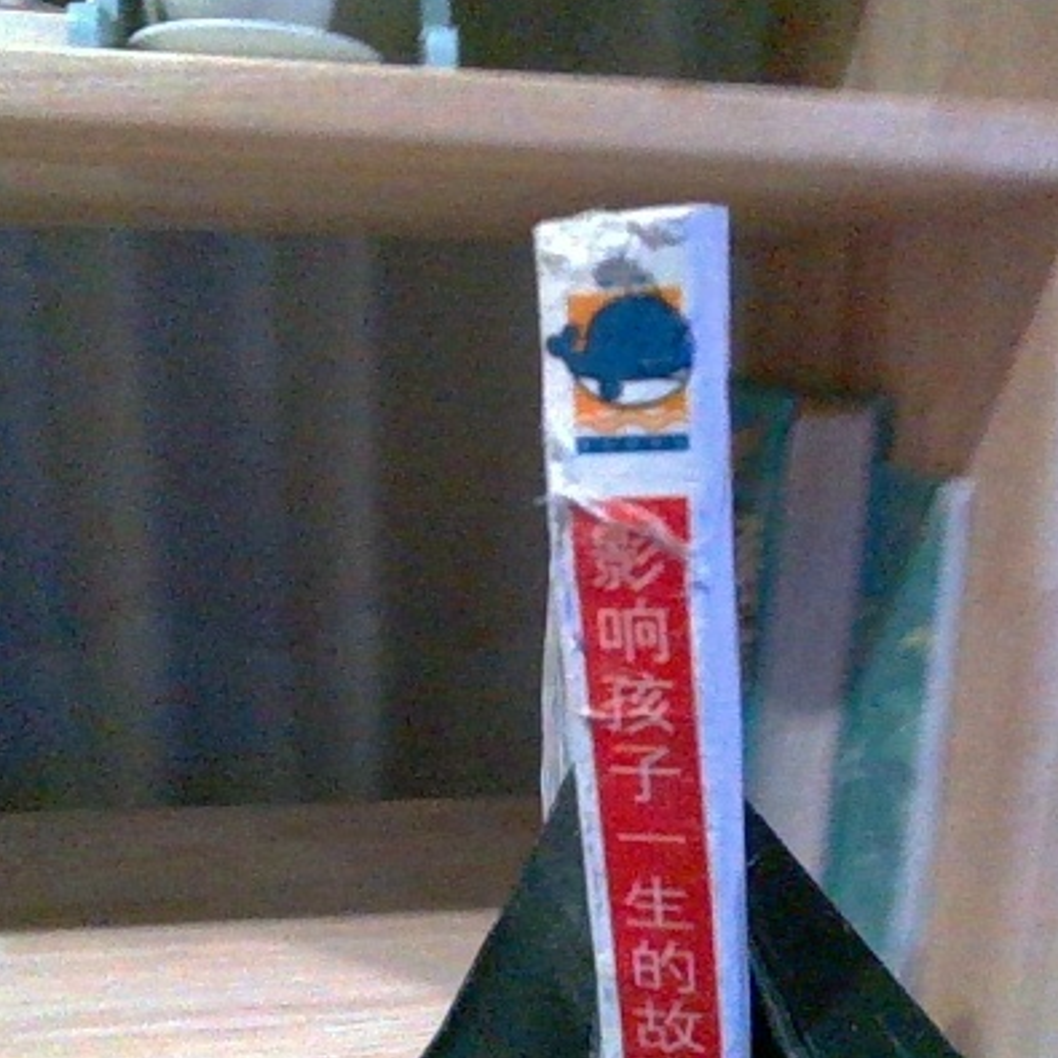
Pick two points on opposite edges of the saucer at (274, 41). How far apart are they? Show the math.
Real size ≈ 6.0 cm
Opposite edges: (135, 32), (362, 44)
Size in pixels = √((362 - 135)² + (44 - 32)²) = 227 px
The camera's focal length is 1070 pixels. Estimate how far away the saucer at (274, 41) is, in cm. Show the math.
Depth = focal length · real size / size in pixels = 1070 · 6.0 / 227 = 28.3 cm
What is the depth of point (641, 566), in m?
0.061
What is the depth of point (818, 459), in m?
0.417
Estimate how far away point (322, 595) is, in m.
0.680
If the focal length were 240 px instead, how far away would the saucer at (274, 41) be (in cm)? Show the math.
Depth = focal length · real size / size in pixels = 240 · 6.0 / 227 = 6.3 cm
